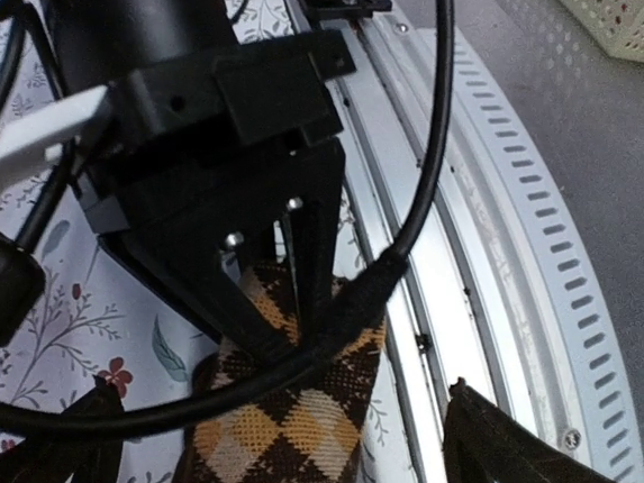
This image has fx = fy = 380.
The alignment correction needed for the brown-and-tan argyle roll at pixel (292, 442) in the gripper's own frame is 0.3 cm right and 1.5 cm down.
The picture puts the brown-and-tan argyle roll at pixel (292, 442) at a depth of 9.9 cm.
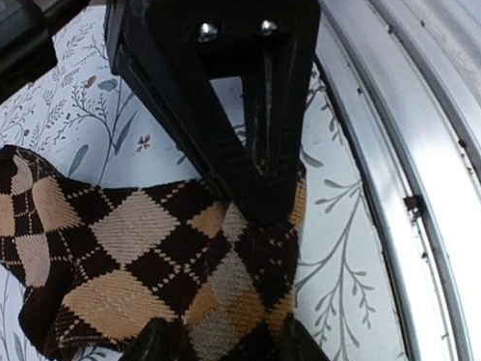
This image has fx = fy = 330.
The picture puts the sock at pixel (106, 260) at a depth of 14.1 cm.
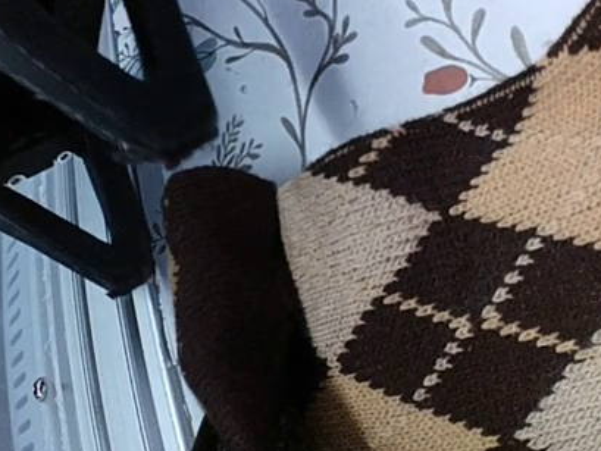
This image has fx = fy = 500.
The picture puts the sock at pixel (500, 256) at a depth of 7.1 cm.
